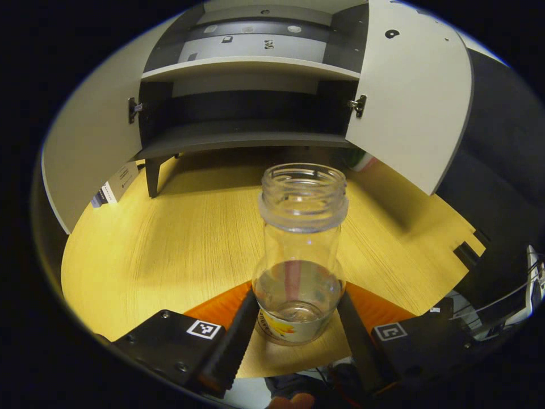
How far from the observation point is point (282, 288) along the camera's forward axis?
9.7cm

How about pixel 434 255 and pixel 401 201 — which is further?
pixel 401 201

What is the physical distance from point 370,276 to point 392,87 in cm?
32.5

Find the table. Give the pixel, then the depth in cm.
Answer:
[166, 250], 22.4 cm

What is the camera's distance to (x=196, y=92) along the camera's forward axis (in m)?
0.404

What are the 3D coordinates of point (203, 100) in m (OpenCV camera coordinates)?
(-0.218, -0.343, 0.426)

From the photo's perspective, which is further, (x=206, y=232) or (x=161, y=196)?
(x=161, y=196)

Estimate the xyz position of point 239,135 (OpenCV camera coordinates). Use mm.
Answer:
(-65, -142, 308)

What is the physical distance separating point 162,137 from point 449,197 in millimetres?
1071

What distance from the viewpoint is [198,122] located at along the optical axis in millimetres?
441

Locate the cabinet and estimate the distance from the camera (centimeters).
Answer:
[245,136], 29.9 centimeters

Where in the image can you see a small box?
[112,188]

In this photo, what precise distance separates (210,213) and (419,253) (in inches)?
13.93

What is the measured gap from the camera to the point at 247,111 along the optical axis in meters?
0.474

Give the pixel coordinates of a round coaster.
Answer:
(261, 325)

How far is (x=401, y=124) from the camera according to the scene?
0.613ft

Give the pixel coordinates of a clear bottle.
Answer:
(301, 250)

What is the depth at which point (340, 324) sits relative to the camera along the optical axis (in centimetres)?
14.3

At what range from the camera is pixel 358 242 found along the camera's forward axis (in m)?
0.238

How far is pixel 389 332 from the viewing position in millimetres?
51

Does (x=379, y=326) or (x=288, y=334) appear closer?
(x=379, y=326)

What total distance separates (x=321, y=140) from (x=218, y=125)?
24.5 centimetres
